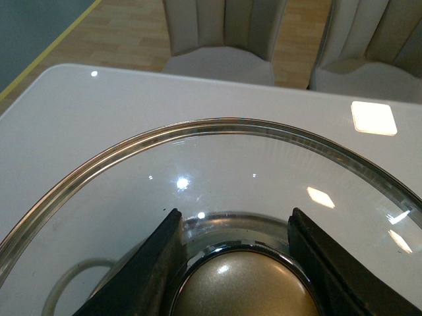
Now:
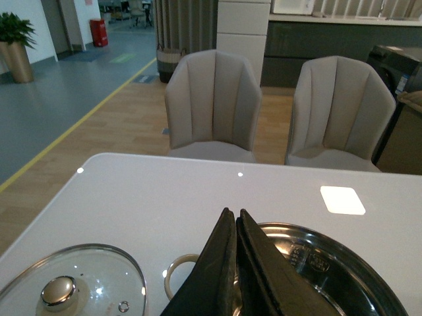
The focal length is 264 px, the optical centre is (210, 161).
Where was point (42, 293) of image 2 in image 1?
out of view
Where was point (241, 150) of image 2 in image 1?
[257, 60]
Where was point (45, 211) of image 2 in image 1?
out of view
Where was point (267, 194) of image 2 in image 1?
hidden
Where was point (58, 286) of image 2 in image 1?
out of view
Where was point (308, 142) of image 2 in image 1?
[346, 52]
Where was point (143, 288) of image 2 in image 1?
hidden
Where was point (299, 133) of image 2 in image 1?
[334, 39]
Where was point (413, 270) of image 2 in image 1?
out of view
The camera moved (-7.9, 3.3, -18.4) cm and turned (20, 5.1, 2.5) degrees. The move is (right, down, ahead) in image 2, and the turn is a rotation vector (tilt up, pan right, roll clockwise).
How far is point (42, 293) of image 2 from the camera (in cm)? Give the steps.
Same point in image 1: out of view, so can't triangulate
Depth ≈ 37.2 cm
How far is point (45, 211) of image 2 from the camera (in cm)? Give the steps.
Same point in image 1: out of view, so can't triangulate
Depth ≈ 60.7 cm
